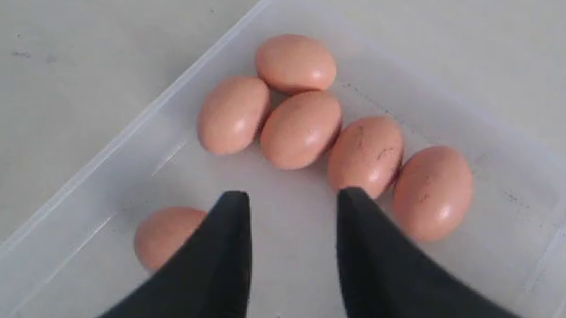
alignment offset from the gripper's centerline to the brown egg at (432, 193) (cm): right by 8.3, then down by 8.1
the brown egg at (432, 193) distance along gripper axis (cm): 14.1
